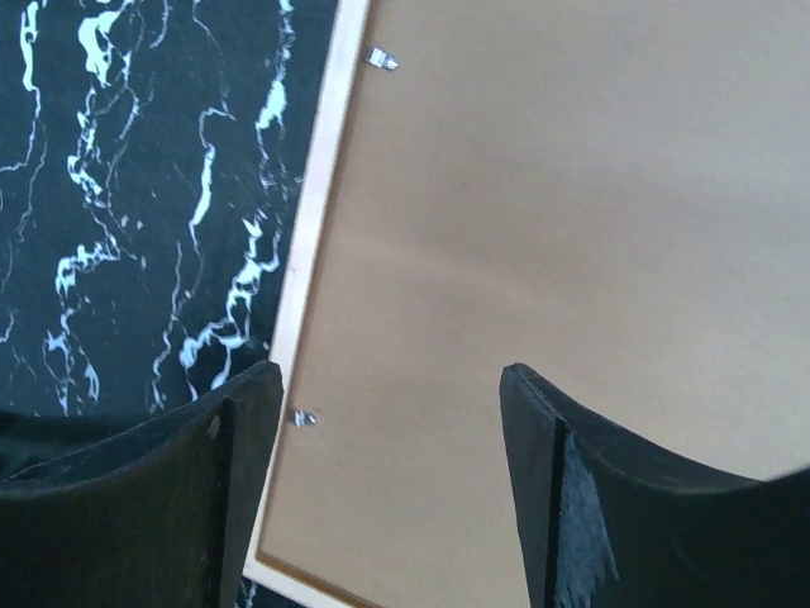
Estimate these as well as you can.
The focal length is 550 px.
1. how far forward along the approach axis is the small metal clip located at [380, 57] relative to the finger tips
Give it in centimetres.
18.8 centimetres
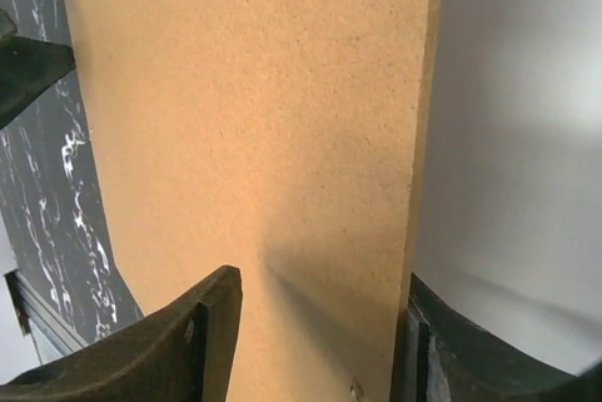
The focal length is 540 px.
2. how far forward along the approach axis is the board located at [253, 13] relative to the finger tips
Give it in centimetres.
4.1 centimetres
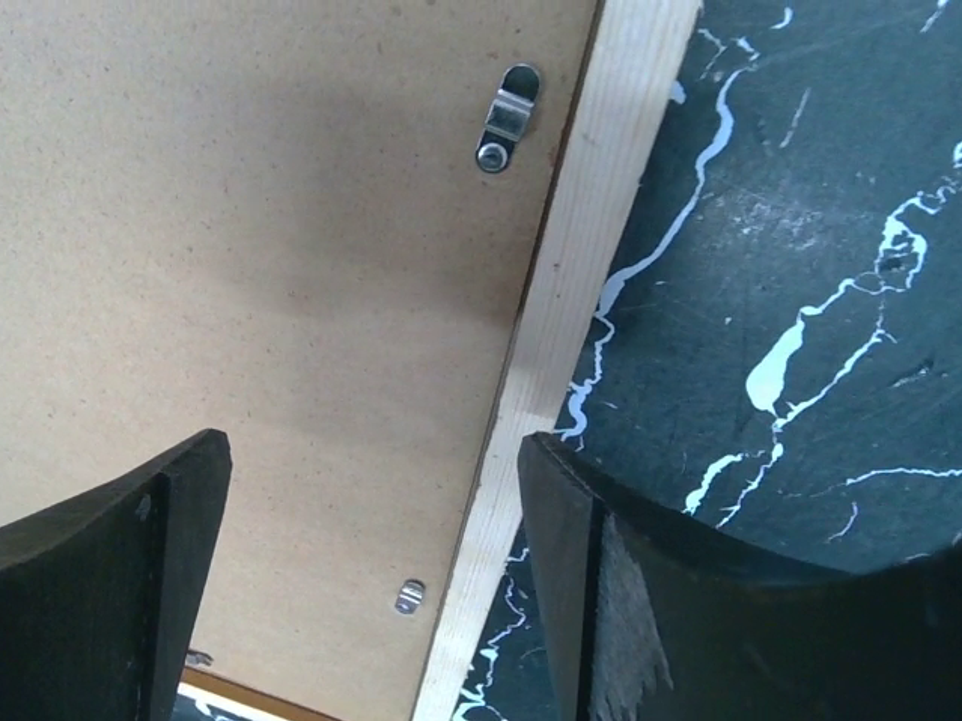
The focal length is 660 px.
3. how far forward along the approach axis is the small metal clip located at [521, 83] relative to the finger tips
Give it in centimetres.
4.9 centimetres
